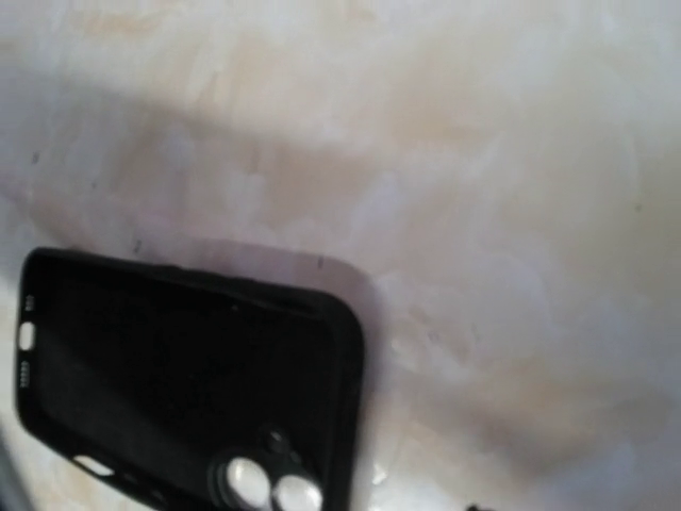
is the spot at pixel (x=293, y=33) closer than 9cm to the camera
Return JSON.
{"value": false}

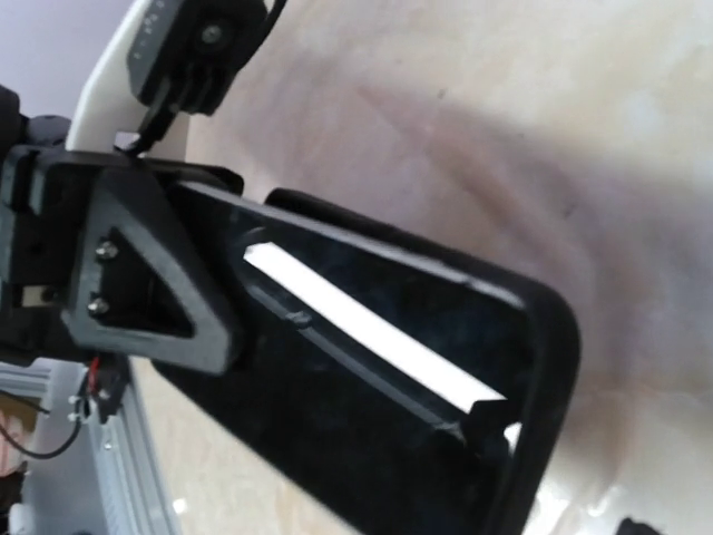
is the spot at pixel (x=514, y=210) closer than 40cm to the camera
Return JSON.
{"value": true}

